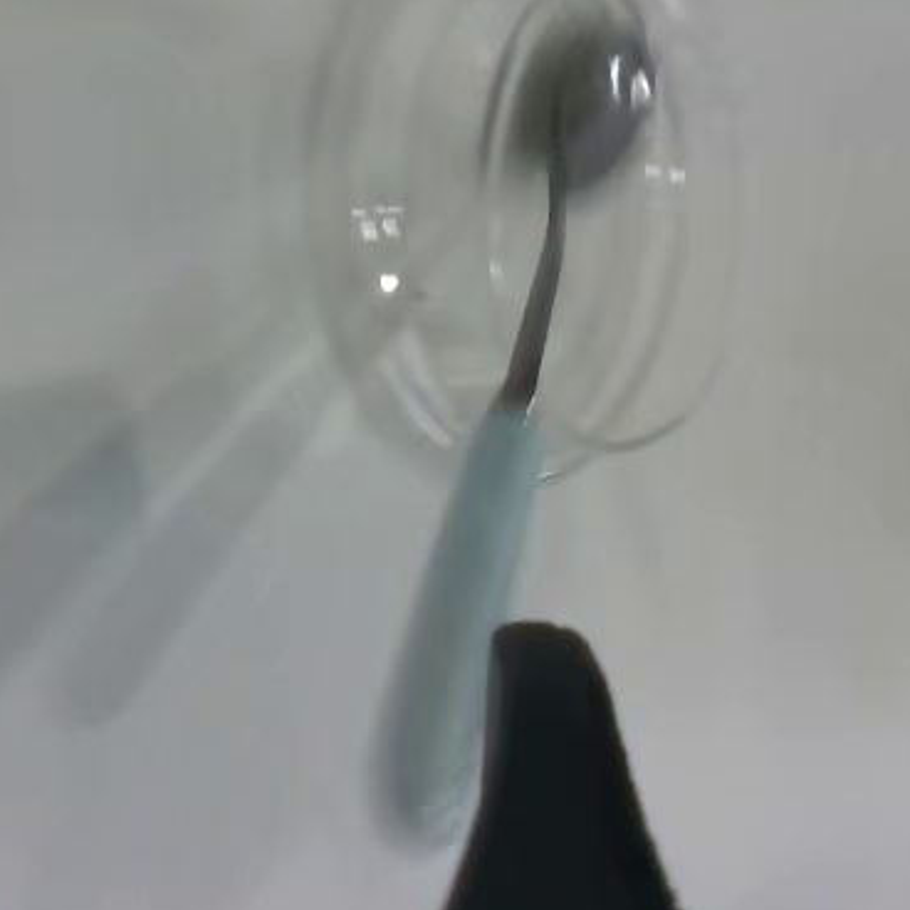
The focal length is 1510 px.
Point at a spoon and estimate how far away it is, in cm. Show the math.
Pixel: (604, 80)
Edges: (415, 834), (617, 23)
Span in pixels = sqrt((617 - 415)**2 + (834 - 23)**2) = 836 px
Real span ~ 13.9 cm
Depth = focal length * real span / span in pixels = 1510 * 13.9 / 836 = 25.1 cm
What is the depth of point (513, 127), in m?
0.239
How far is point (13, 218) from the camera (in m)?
0.173
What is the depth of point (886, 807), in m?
0.381
